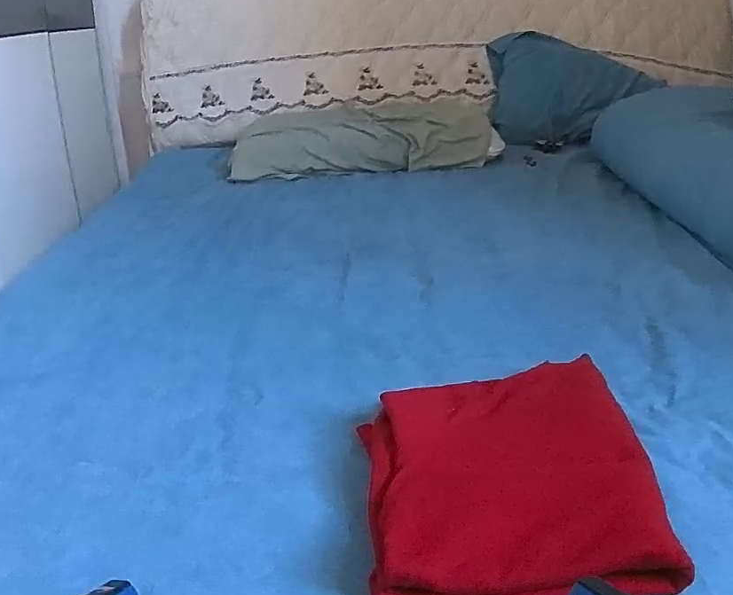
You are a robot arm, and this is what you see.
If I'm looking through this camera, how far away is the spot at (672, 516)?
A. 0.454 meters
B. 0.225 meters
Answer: A.
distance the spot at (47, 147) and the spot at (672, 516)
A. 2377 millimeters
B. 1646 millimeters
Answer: B.
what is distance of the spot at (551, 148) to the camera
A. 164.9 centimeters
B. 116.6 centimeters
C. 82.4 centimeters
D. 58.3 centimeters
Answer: A.
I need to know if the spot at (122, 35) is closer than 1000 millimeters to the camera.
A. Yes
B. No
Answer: B.
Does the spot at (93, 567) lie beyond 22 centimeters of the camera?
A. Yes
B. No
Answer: A.
